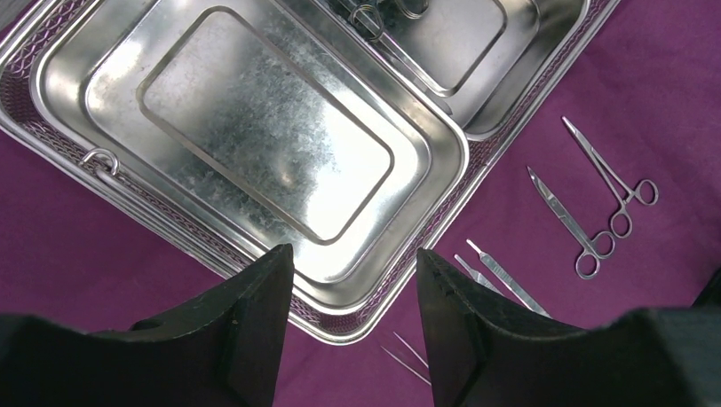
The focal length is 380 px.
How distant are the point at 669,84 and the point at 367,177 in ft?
1.069

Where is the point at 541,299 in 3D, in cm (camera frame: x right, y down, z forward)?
(17.1, 9.1, 36.1)

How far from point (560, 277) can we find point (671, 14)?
0.913ft

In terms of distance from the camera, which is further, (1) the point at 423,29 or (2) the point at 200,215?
(1) the point at 423,29

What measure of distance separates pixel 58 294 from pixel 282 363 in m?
0.165

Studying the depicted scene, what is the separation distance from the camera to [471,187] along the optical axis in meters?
0.258

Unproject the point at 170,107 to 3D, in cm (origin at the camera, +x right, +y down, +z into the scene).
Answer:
(-13.0, -6.6, 26.1)

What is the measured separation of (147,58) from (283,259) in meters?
0.207

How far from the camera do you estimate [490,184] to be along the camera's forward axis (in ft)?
1.106

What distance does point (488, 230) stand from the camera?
34.0 cm

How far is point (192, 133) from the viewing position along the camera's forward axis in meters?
0.266

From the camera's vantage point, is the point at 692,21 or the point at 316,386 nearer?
the point at 316,386

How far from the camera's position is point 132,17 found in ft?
0.810

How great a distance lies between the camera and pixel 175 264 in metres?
0.276

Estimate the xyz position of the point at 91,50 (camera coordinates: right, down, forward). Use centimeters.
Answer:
(-16.7, -9.6, 23.6)

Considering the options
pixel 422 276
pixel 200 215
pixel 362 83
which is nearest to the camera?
pixel 422 276

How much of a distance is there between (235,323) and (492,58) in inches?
12.44

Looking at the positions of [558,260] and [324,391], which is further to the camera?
[558,260]

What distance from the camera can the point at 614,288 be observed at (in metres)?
0.384

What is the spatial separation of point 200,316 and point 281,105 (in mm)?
225

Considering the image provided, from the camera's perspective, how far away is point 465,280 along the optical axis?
104 mm

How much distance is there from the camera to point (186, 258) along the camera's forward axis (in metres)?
0.278

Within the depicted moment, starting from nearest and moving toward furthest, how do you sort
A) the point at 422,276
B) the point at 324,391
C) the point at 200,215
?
the point at 422,276 < the point at 200,215 < the point at 324,391
